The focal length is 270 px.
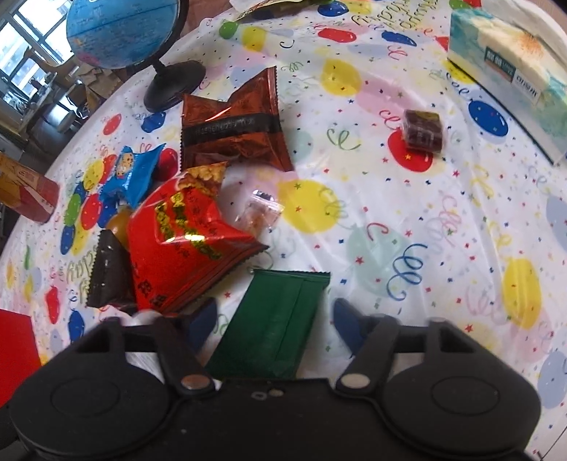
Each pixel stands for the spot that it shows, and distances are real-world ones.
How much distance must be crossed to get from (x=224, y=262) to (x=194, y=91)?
10.01 inches

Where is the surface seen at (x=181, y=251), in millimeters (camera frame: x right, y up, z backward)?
(-59, -12, -148)

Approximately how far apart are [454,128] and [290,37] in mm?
207

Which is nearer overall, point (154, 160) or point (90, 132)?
point (154, 160)

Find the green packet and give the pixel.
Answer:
(275, 320)

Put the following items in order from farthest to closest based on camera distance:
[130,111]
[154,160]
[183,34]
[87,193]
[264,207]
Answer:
1. [183,34]
2. [130,111]
3. [87,193]
4. [154,160]
5. [264,207]

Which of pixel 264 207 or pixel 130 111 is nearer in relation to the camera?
pixel 264 207

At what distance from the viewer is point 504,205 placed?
0.155 meters

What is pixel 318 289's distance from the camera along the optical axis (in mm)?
167

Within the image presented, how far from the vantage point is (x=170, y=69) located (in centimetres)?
29.6

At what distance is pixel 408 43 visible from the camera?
22.9cm

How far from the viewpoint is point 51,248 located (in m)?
0.284

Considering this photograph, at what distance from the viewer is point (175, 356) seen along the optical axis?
6.4 cm

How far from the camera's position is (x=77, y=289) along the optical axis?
0.240 m

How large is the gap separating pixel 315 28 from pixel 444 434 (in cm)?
38.2

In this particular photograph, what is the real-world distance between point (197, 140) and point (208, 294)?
118 millimetres

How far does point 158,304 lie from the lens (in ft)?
0.513

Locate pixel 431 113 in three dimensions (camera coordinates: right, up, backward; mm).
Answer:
(115, 92, -175)
